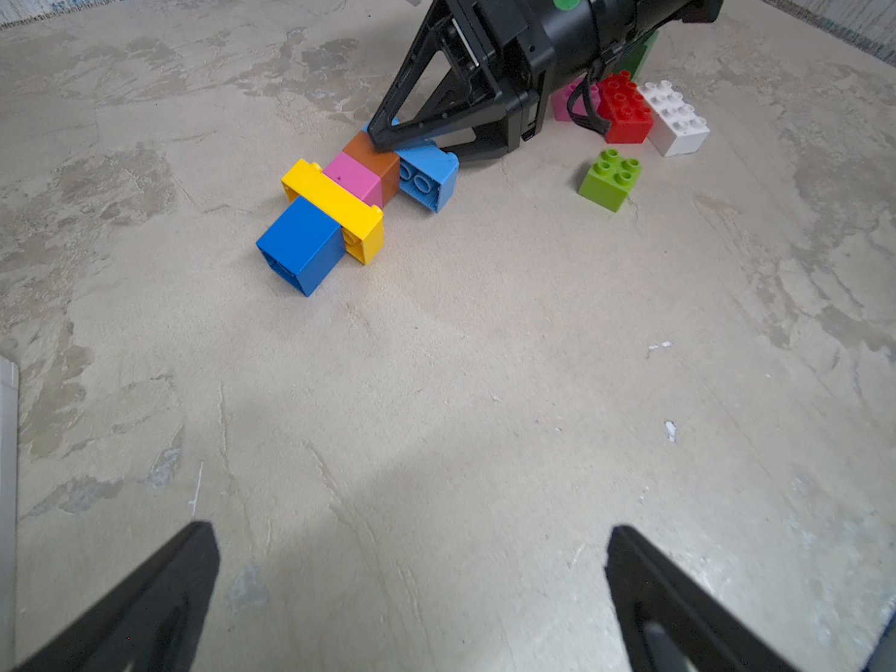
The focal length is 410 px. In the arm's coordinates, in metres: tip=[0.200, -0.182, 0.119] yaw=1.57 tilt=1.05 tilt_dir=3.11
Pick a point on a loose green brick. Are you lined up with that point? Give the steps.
Loose green brick: pixel (611, 178)
Going straight down, the gripper lands at: (406, 569)
Error right in the image ~ 0.142 m
Error up in the image ~ 0.221 m
Image right, in the arm's axes = (cos(yaw), sin(yaw)) = (cos(1.57), sin(1.57)) = (0.001, 1.000)
Image up, in the arm's axes = (-sin(yaw), cos(yaw)) = (-1.000, 0.001)
Move = error right * image right + error up * image up = 0.142 * (0.001, 1.000) + 0.221 * (-1.000, 0.001) = (-0.221, 0.142) m
New position = tip + move = (0.200, -0.182) + (-0.221, 0.142) = (-0.021, -0.040) m
Length of the move = sqrt((-0.221)**2 + 0.142**2) = 0.263 m
Lined up (within 0.02 m)? 0.263 >= 0.02, so no
